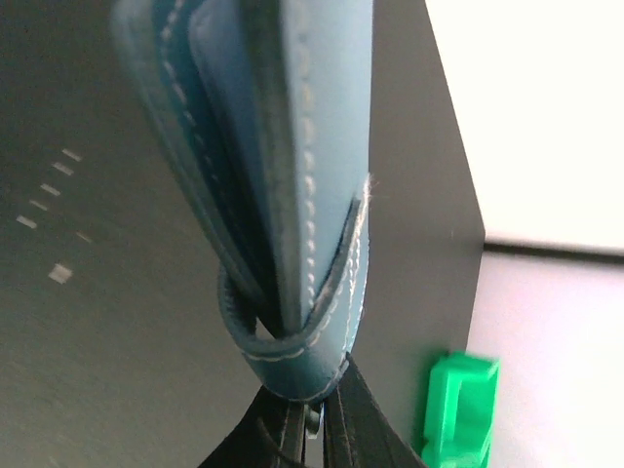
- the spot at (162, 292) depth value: 0.17 m
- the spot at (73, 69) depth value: 0.13 m
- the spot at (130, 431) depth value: 0.16 m
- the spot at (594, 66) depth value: 0.44 m
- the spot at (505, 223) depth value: 0.84 m
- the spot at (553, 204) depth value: 0.71 m
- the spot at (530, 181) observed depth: 0.67 m
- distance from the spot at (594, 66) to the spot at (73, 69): 0.53 m
